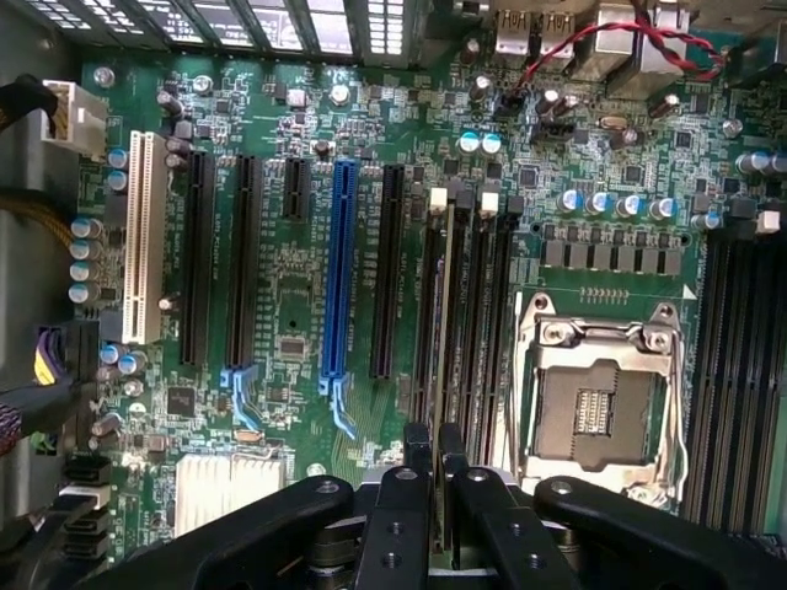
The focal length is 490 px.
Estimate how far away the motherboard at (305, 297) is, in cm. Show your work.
Physical span ≈ 27.1 cm
Endpoints: (78, 306), (701, 284)
Span in the image = √((701 - 78)² + (306 - 284)²) = 623 px
Distance = focal length × physical span / span in the image = 490 × 27.1 / 623 = 21.3 cm
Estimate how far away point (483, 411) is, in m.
0.210
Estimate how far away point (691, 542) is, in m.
0.082
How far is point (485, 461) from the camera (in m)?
0.211
